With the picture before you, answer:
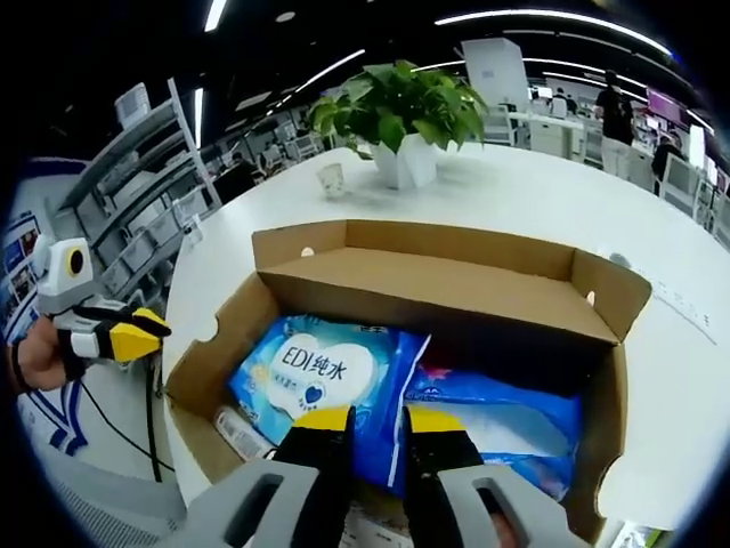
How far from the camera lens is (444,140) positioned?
0.394 meters

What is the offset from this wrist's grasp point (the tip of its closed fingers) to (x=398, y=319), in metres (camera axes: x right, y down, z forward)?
(0.003, -0.039, 0.030)

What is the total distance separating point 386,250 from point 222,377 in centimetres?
24.2

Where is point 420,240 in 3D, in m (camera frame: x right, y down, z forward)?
(0.053, -0.064, 0.284)

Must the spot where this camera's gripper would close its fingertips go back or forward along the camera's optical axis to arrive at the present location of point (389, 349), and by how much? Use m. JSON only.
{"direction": "forward", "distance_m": 0.028}

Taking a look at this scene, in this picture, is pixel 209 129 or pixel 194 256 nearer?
pixel 194 256

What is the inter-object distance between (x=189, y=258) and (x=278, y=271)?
2.289 feet

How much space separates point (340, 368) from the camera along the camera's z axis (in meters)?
0.165

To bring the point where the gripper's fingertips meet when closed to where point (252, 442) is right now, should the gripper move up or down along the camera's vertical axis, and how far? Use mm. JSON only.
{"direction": "down", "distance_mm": 63}

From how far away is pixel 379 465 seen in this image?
10.5cm

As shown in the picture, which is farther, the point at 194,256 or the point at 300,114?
the point at 300,114

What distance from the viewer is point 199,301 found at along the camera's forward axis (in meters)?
0.396

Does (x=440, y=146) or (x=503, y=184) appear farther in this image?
(x=503, y=184)

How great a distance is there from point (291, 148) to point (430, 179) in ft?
16.968

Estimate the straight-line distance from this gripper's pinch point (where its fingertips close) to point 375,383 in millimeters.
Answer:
22

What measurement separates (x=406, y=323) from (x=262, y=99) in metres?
6.549

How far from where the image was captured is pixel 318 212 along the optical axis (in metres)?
0.533

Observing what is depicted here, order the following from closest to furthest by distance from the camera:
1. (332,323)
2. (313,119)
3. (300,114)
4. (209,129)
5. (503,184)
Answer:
1. (332,323)
2. (313,119)
3. (503,184)
4. (209,129)
5. (300,114)

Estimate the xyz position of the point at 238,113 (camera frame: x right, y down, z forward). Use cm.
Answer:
(-323.3, -423.8, 380.3)

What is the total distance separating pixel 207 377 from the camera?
0.172 meters

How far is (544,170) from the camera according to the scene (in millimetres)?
479

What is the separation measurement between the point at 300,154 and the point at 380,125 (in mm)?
5213

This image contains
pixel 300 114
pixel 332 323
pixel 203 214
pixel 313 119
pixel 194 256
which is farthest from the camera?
pixel 300 114

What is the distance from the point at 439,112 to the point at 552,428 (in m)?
0.493

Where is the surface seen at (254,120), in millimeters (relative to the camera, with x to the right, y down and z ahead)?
(-2899, -4136, 4124)

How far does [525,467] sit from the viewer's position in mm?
78

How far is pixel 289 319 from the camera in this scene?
23.2 centimetres
